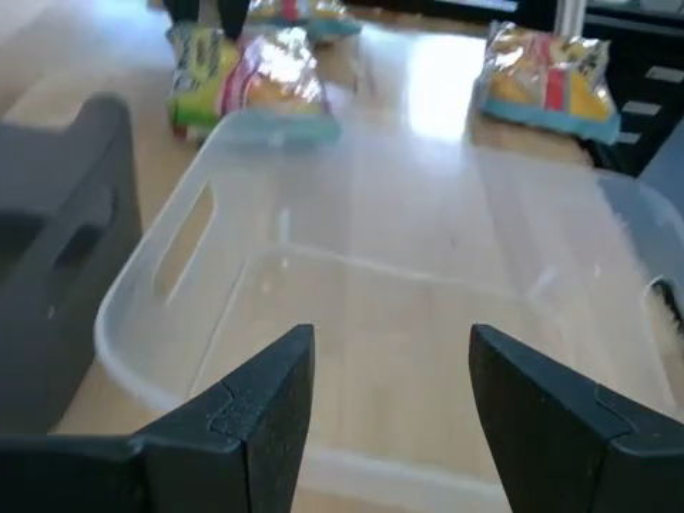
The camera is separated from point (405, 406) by 8 in.
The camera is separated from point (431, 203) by 12 in.
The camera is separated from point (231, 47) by 13 in.
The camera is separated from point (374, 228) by 11 in.
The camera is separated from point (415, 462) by 8 in.
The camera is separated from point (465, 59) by 18 in.
